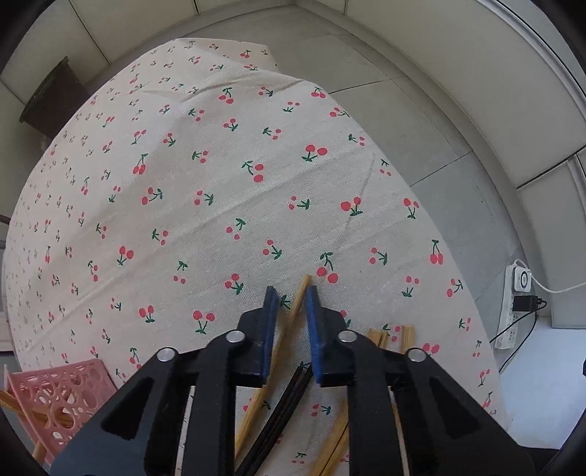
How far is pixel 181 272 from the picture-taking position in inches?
5.01

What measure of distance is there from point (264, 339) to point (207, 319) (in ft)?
0.19

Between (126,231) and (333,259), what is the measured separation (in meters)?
0.14

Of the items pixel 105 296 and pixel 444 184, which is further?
pixel 444 184

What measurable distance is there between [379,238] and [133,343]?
0.18 m

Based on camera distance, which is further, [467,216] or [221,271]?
[467,216]

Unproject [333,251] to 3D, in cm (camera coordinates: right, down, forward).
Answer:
(2.3, 0.7, 13.0)

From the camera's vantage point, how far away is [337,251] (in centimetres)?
13.0

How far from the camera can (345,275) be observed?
12.7 centimetres

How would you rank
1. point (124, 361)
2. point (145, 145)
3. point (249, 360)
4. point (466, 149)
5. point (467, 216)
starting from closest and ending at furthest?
point (249, 360) < point (124, 361) < point (145, 145) < point (467, 216) < point (466, 149)

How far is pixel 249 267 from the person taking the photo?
0.13m

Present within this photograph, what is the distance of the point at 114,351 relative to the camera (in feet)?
0.38

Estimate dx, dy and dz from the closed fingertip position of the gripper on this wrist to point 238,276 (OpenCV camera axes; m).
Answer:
(-0.031, -0.013, -0.003)

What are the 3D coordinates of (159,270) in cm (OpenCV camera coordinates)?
(-8.7, 2.1, 12.7)

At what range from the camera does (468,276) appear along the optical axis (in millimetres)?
379

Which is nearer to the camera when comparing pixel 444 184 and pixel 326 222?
pixel 326 222

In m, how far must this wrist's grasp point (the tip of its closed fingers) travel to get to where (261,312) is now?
0.04

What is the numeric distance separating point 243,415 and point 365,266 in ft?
0.40

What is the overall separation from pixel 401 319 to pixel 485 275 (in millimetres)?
459

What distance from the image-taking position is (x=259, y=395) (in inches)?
4.37

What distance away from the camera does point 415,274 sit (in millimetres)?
126

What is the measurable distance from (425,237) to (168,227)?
16.9 centimetres

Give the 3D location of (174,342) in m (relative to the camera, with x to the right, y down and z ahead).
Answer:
(-0.076, 0.066, 0.119)

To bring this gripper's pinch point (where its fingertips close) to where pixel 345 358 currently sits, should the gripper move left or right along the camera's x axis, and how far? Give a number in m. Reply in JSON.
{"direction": "right", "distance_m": 0.019}

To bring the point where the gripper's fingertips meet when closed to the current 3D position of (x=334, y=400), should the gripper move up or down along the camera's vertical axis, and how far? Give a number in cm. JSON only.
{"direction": "down", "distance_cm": 6.4}

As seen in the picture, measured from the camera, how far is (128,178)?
13.3 cm

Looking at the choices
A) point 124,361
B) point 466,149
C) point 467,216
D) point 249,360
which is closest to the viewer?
point 249,360
